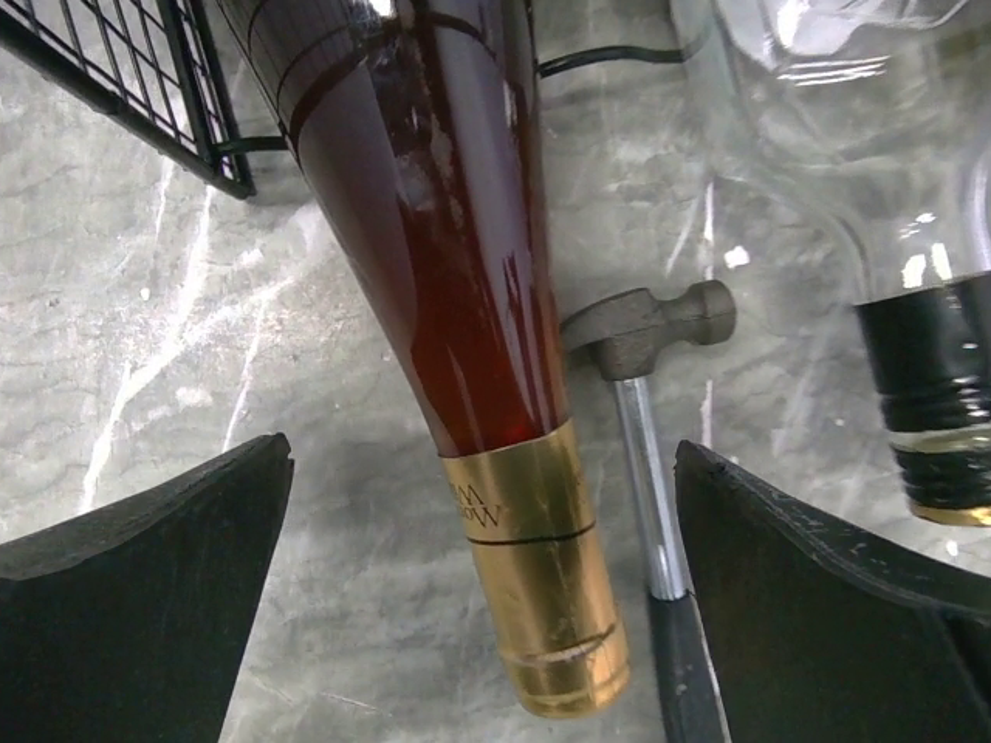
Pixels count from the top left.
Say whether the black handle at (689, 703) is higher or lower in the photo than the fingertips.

lower

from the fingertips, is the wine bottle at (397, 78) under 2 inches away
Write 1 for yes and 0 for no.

0

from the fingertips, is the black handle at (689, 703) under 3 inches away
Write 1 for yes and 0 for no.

0

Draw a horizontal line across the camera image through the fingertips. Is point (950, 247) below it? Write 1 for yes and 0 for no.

0

